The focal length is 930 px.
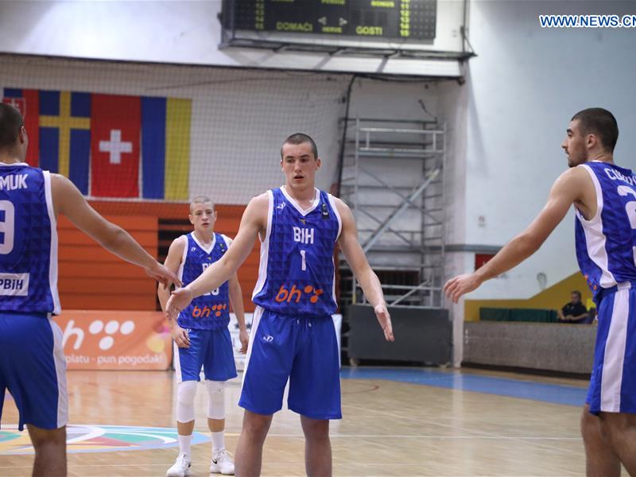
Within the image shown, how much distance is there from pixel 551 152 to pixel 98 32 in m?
11.1

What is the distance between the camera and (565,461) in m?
8.51

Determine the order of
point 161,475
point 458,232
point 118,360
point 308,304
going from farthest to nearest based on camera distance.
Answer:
point 458,232, point 118,360, point 161,475, point 308,304

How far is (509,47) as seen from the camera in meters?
22.9

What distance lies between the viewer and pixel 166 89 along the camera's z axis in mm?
22786

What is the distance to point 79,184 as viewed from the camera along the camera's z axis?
2175cm

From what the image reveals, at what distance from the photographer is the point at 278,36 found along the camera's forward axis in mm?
21397

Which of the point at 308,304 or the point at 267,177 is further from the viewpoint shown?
the point at 267,177

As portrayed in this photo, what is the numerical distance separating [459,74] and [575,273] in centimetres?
563

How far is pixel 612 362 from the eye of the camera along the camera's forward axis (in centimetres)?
489

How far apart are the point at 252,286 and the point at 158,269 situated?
17.8m

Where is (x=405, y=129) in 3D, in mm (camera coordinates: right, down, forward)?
(2112, -2633, 22667)

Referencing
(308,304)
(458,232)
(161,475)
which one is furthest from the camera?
(458,232)

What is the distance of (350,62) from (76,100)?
6.57 m

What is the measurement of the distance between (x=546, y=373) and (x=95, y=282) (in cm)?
1037

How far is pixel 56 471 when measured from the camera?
4.26m

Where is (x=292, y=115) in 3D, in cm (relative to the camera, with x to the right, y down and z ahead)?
(-63, -307, 2334)

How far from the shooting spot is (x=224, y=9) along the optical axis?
20586mm

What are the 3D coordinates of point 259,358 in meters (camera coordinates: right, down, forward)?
(-0.33, 0.68, 5.26)

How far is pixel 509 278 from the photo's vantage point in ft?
74.7

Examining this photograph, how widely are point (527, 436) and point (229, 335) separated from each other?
386 centimetres

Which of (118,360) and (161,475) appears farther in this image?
(118,360)
